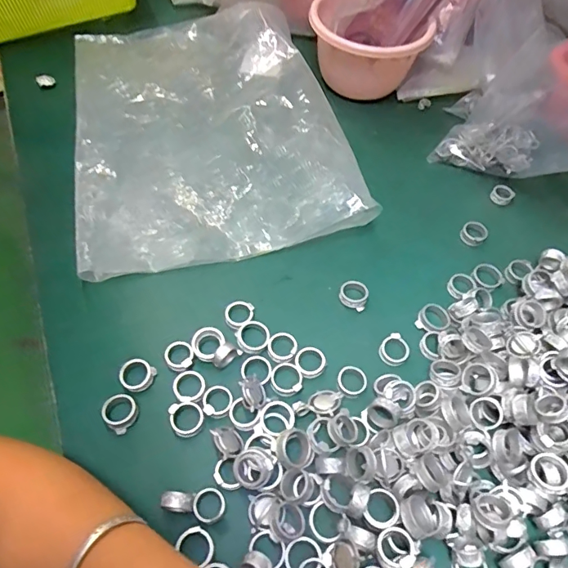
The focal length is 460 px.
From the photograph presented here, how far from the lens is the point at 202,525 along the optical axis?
32.1 centimetres

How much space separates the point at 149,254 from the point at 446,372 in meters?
0.291

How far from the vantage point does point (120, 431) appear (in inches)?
13.96

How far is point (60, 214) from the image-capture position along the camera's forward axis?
44.9 cm

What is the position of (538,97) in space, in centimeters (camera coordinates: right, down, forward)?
(31.7, -23.2, 57.6)

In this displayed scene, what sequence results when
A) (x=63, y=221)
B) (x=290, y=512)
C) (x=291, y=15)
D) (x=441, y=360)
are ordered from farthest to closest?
(x=291, y=15)
(x=63, y=221)
(x=441, y=360)
(x=290, y=512)

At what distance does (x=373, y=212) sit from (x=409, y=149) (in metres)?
0.153

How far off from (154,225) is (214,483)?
25.3cm

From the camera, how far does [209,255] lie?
0.444 m

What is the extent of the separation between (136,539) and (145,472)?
7.7 centimetres

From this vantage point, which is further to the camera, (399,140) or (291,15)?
(291,15)

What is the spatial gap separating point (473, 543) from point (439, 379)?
0.387ft

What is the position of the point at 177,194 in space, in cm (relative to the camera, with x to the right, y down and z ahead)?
(-11.3, -9.5, 48.5)

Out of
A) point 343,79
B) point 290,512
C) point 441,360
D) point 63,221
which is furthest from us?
point 343,79

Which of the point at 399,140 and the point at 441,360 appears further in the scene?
the point at 399,140

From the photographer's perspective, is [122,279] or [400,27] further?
[400,27]

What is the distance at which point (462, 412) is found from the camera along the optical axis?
1.175ft

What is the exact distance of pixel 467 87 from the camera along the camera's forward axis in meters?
0.582

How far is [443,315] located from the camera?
1.389ft

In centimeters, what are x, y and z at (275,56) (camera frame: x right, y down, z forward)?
(-1.1, -27.7, 56.0)

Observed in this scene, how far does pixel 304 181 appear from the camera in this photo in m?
0.465

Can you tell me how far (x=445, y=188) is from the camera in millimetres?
520

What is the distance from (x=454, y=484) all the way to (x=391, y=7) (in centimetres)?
51.7
